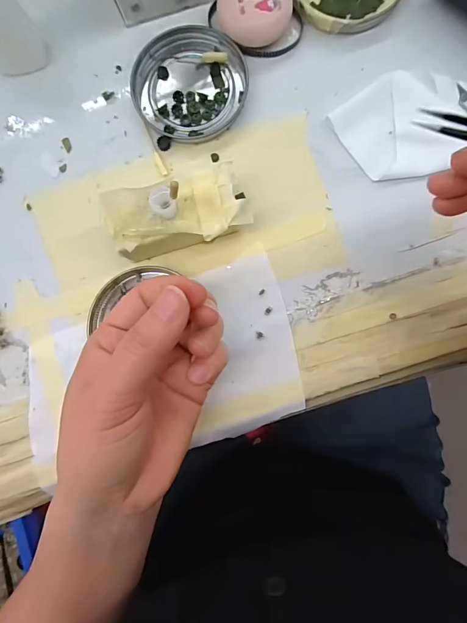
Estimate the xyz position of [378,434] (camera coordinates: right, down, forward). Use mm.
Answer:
(164, 139, 400)

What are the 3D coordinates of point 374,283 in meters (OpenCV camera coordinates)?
(0.093, -0.019, 0.233)

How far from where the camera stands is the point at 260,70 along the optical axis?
24.7cm

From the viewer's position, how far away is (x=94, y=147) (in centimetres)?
25.3

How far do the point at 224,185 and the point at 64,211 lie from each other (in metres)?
0.120

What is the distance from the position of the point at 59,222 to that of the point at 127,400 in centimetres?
16.2

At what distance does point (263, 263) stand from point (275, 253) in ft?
0.036

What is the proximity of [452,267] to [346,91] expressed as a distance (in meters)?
0.139

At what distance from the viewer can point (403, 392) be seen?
406 mm

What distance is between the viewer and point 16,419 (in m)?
0.241

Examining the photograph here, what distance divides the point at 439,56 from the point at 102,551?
1.185 ft

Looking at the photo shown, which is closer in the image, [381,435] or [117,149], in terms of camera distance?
[117,149]

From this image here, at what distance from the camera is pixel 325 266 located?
0.777ft

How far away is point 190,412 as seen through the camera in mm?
194

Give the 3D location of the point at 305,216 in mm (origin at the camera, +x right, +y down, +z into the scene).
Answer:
(49, -64, 240)

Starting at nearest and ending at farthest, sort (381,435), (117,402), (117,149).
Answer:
1. (117,402)
2. (117,149)
3. (381,435)

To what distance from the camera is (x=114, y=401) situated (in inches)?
5.83

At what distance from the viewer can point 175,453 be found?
18.6 cm

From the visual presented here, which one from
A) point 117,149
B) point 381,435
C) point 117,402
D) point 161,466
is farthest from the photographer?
point 381,435

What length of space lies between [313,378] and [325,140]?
162 millimetres

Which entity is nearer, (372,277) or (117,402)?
(117,402)

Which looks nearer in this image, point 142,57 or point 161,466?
point 161,466

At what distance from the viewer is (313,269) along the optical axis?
0.237m
